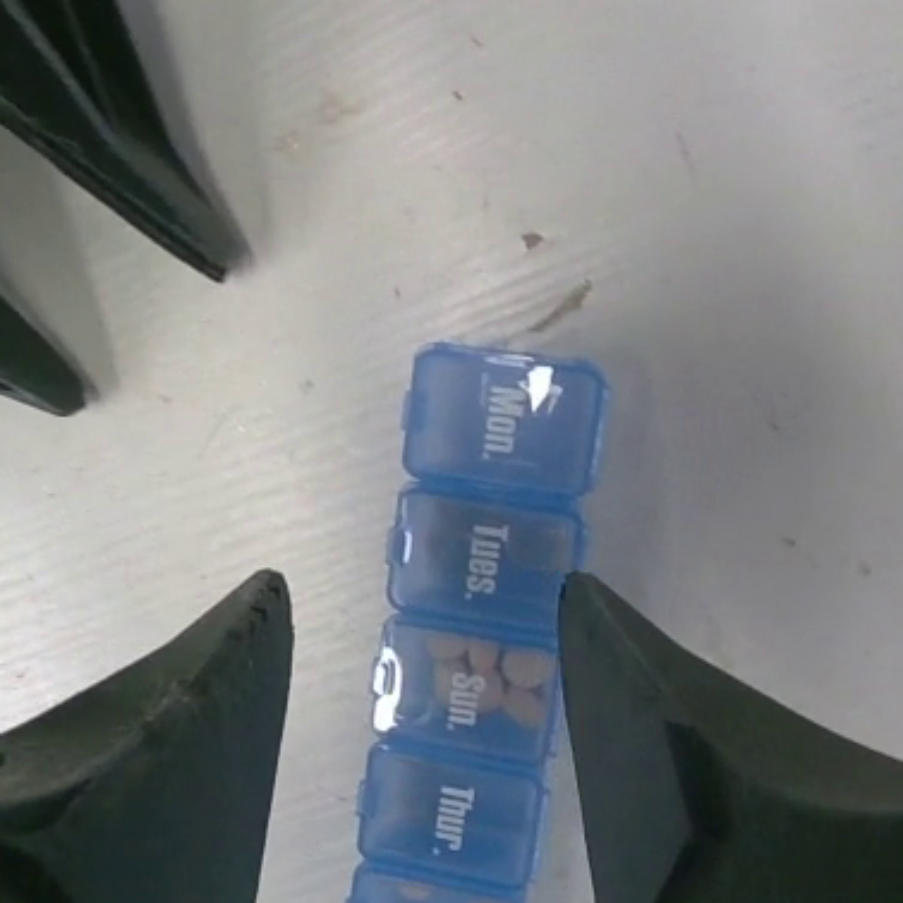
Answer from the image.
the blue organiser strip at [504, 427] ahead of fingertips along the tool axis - 0.046 m
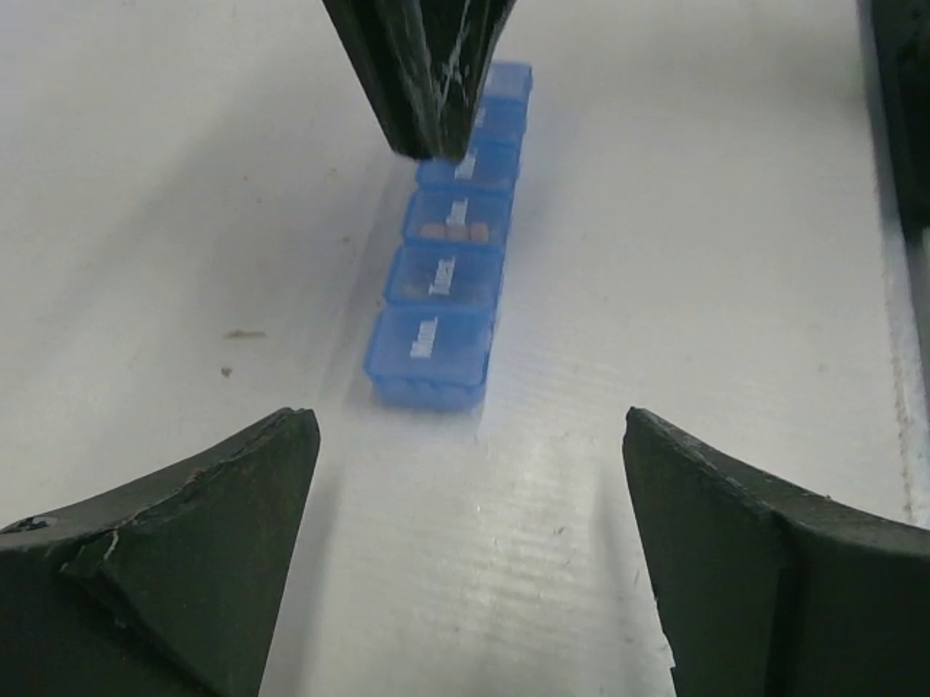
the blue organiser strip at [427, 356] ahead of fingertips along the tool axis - 0.034 m
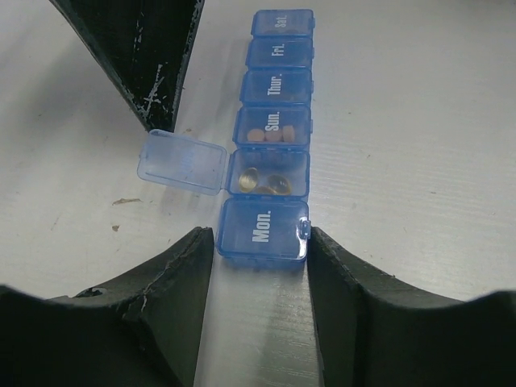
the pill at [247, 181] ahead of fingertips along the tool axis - 0.022 m
